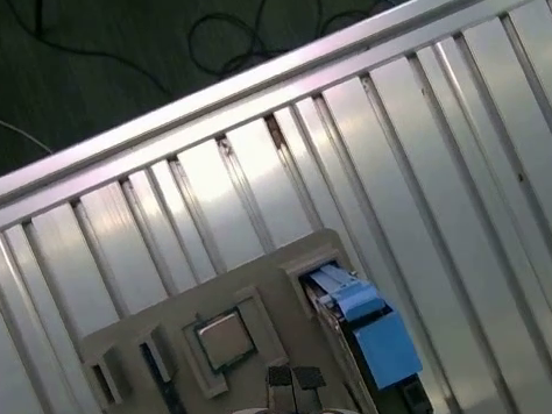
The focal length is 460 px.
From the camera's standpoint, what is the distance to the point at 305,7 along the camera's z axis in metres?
1.212

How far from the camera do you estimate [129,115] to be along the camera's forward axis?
1182 mm

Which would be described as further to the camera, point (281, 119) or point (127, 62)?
point (127, 62)

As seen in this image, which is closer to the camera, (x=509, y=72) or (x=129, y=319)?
(x=129, y=319)

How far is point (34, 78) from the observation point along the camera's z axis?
1.172 metres

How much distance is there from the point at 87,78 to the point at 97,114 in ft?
0.318

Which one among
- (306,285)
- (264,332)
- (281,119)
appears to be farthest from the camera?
(281,119)

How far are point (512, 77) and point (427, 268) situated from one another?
16.3 cm

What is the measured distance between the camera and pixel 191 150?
1.142 feet

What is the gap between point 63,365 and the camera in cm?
33.9

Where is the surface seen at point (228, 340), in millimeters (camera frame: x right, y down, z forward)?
(-34, 95, 326)

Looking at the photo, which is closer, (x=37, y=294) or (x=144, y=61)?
(x=37, y=294)

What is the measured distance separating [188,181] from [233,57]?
3.027ft

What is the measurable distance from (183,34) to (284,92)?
3.106 ft

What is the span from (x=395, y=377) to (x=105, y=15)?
124.3 cm

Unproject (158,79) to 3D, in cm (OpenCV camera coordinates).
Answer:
(-30.3, -33.0, 118.7)

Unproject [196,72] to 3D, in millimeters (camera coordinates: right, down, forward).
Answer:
(-207, -348, 1192)

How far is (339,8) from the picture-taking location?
1217 mm

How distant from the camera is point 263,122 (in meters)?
0.351

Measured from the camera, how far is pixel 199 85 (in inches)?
46.95

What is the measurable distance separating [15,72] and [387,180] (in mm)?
1161

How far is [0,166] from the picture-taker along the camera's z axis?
45.88 inches

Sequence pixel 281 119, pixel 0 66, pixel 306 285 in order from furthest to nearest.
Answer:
pixel 0 66 → pixel 281 119 → pixel 306 285
